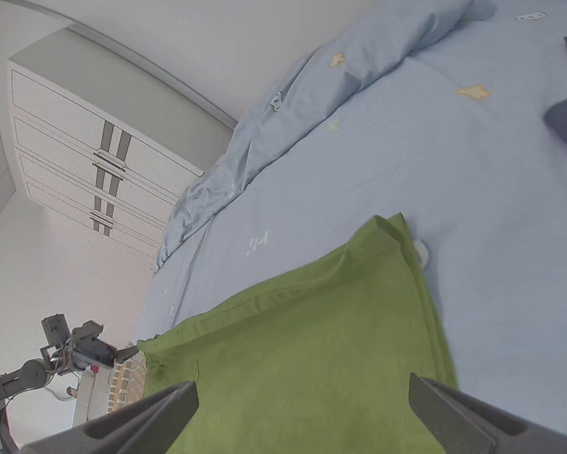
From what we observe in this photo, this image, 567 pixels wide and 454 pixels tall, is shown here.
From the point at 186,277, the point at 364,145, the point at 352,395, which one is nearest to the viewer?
the point at 352,395

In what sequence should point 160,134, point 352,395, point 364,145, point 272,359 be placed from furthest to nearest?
1. point 160,134
2. point 364,145
3. point 272,359
4. point 352,395

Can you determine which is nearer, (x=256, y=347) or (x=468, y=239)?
(x=468, y=239)

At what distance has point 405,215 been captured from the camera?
0.174 metres

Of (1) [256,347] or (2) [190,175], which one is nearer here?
(1) [256,347]

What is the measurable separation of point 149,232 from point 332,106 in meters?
2.020

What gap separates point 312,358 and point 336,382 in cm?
2.9

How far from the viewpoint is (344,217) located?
0.230 meters

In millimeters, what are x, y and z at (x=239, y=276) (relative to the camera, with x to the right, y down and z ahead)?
(-69, 74, 342)

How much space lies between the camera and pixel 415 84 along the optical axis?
0.856 feet

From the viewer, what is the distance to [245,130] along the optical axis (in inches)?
25.05

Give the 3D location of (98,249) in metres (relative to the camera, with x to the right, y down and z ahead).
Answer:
(-2.048, 0.156, 2.138)

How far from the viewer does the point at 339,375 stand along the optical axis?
0.448 ft

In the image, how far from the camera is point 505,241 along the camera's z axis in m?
0.103

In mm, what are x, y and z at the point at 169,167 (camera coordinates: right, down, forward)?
(-680, -375, 1306)

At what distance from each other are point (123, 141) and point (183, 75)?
57.7 cm

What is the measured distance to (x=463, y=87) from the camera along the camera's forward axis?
0.626 feet

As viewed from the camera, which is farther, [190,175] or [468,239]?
[190,175]

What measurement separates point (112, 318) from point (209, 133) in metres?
2.874

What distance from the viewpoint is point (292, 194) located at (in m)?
0.346

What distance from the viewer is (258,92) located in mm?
1404

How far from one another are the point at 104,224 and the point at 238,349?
237.4 cm
